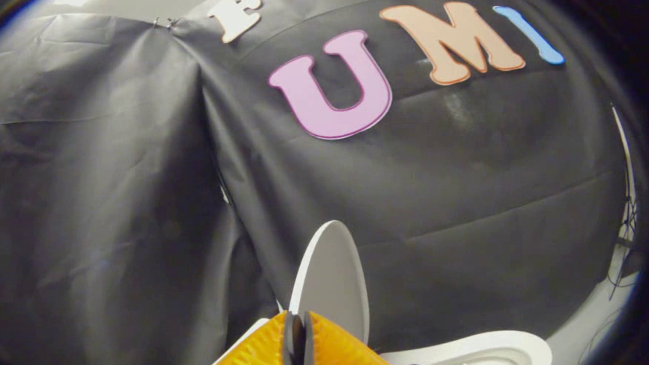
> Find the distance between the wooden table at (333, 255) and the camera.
I can't see the wooden table here.
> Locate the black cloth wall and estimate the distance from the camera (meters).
(118, 193), 0.343m
